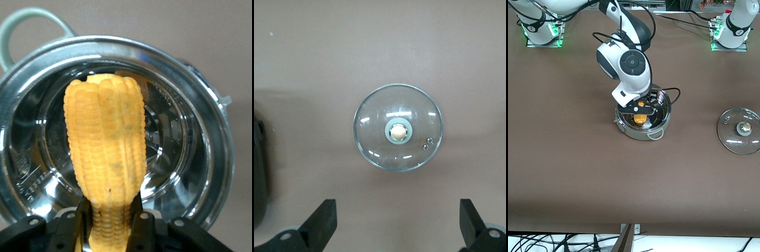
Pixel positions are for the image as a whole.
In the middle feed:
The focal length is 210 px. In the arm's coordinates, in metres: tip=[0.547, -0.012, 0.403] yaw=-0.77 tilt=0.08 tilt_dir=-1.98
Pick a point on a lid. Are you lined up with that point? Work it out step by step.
Lid: pixel (398, 127)
Spot straight below the gripper: (403, 124)
Error right in the picture ≈ -0.013 m
Error up in the picture ≈ -0.005 m
Picture right, in the arm's axes = (cos(yaw), sin(yaw)) = (cos(-0.77), sin(-0.77)) = (0.718, -0.696)
Picture up, in the arm's axes = (-sin(yaw), cos(yaw)) = (0.696, 0.718)
Move = error right * picture right + error up * picture up = -0.013 * (0.718, -0.696) + (-0.005) * (0.696, 0.718) = (-0.013, 0.005) m
Target = tip + move = (0.547, -0.012) + (-0.013, 0.005) = (0.534, -0.007) m
Length of the move = sqrt((-0.013)^2 + 0.005^2) = 0.014 m
Lined up (within 0.02 m)? 0.014 < 0.02, so yes
